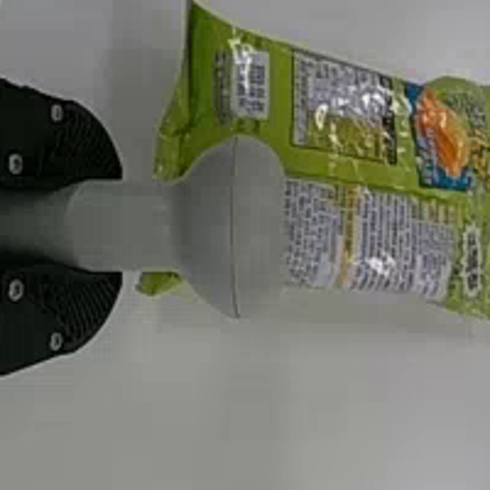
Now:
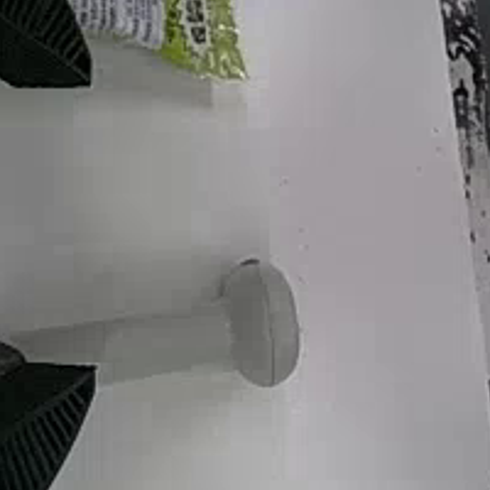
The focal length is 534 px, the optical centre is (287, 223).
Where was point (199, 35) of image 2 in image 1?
[473, 281]
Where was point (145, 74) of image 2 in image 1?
[417, 308]
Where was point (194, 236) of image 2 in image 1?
[446, 468]
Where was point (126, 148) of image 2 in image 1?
[395, 379]
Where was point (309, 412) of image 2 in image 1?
out of view
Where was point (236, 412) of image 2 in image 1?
out of view
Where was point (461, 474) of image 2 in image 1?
out of view
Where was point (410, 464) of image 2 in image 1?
out of view
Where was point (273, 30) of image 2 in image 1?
out of view
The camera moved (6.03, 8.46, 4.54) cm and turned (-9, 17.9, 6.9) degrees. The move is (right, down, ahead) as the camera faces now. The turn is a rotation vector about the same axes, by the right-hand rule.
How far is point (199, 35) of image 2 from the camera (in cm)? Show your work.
Same point in image 1: (473, 281)
Lens distortion: small
Without the rotation = (473, 281) rotated by (9, -17.9, -6.9) degrees = (299, 184)
Parallax in y = 184 - 35 = 149 px
Pixels from centre = 184 - 223 = -39 px
Depth = (focal length × move down - pixels from centre × move ahead) / parallax = (534 × 8.46 - (-39) × 4.54) / 149 = (4517.64 - (-177.06)) / 149 = 4694.7 / 149 = 31.5 cm
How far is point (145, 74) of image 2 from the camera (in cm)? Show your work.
Same point in image 1: (417, 308)
Lens distortion: small
Without the rotation = (417, 308) rotated by (9, -17.9, -6.9) degrees = (251, 216)
Parallax in y = 216 - 74 = 142 px
Pixels from centre = 216 - 223 = -7 px
Depth = (focal length × move down - pixels from centre × move ahead) / parallax = (534 × 8.46 - (-7) × 4.54) / 142 = (4517.64 - (-31.78)) / 142 = 4549.42 / 142 = 32.0 cm
